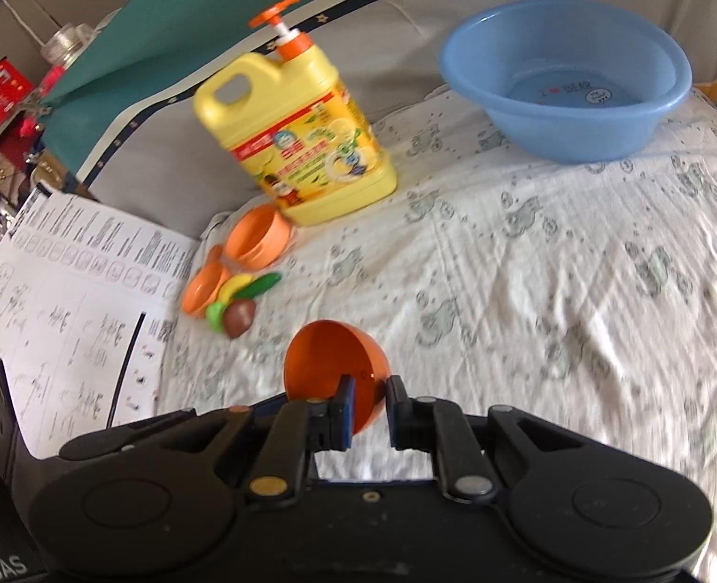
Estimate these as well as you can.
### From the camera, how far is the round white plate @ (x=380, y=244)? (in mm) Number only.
No round white plate in this image

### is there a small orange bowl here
Yes

